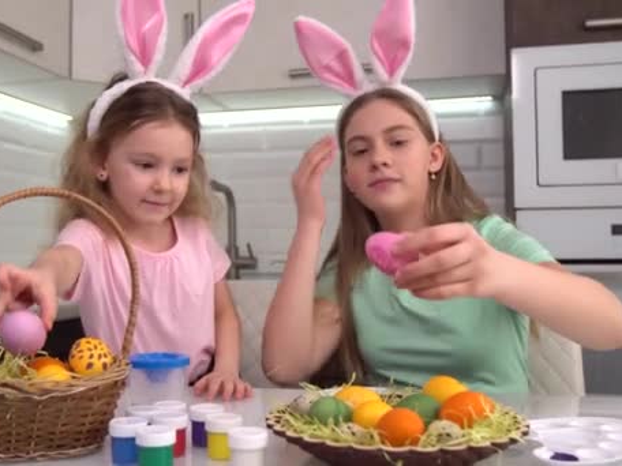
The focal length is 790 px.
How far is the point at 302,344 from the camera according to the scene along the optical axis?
129 centimetres

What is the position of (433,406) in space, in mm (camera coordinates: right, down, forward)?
(109, 155, 710)

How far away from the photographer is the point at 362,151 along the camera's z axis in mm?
1356

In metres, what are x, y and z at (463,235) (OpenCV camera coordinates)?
(0.15, 0.00, 0.79)

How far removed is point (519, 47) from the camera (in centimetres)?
216

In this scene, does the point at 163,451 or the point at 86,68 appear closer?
the point at 163,451

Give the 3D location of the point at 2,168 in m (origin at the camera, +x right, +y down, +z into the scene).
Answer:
(-1.00, -0.21, 2.51)

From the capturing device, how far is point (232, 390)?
1.05 metres

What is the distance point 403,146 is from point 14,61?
4.04ft

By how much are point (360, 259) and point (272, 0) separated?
1.32 meters

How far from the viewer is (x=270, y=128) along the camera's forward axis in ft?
9.43

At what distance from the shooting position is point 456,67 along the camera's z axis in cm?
235

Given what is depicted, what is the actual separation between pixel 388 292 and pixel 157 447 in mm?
753

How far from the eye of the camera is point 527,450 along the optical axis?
0.78 metres

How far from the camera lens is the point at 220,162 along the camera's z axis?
2.91m

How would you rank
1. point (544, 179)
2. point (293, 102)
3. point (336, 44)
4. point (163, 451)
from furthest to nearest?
point (293, 102)
point (544, 179)
point (336, 44)
point (163, 451)

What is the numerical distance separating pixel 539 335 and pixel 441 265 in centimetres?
74

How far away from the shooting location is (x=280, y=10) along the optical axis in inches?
96.9

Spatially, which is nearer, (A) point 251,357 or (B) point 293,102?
(A) point 251,357

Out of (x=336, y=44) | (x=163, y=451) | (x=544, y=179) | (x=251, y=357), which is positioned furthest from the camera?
(x=544, y=179)

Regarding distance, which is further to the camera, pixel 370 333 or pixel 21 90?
pixel 21 90

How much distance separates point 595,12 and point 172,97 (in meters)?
1.29

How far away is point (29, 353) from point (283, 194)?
2.06 m
